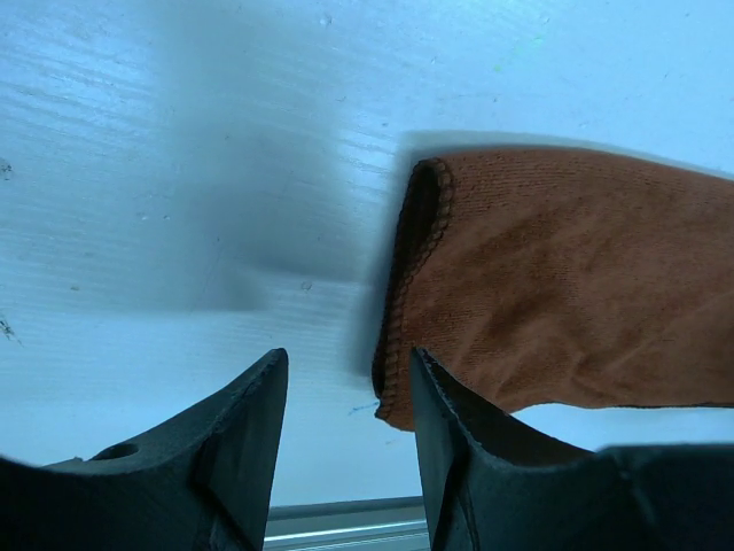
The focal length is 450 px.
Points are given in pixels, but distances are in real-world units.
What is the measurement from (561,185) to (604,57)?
1.64 inches

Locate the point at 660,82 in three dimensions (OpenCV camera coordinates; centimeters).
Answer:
(9.9, -6.8, 15.3)

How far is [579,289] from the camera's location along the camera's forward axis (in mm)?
194

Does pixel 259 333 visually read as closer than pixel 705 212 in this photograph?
Yes

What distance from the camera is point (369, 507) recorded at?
272 mm

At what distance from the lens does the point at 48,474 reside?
4.0 centimetres

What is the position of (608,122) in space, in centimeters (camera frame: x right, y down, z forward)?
(8.3, -5.6, 15.7)

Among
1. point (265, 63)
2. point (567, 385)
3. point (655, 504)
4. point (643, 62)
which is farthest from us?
point (567, 385)

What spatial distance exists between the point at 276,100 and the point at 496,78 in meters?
0.067

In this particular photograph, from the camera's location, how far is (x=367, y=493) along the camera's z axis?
0.259 metres

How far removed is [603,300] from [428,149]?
118 millimetres

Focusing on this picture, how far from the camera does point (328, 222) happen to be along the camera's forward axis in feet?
0.491

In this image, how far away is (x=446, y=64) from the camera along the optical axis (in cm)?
13.0

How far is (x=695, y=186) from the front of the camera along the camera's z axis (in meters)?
0.180

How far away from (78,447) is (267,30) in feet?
0.566

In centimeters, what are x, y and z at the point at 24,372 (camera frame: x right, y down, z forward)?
(-12.0, 3.2, 15.1)

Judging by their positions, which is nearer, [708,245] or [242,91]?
[242,91]

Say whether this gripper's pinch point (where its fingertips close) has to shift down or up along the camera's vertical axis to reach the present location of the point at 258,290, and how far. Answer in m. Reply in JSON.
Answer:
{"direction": "up", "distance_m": 0.020}

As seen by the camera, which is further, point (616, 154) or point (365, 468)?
point (365, 468)

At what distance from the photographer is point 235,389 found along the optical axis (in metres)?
0.106

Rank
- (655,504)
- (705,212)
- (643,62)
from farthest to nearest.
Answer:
(705,212) → (643,62) → (655,504)

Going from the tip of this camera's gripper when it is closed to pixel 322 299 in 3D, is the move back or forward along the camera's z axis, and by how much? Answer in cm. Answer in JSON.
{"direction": "forward", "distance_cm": 2.0}

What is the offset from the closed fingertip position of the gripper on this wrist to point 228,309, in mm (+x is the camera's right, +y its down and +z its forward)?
(-44, -14, 11)

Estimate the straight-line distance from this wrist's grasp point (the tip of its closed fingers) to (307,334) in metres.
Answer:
0.033

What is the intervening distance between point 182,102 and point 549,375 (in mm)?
202

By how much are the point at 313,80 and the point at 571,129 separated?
0.299 ft

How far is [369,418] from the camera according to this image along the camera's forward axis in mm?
218
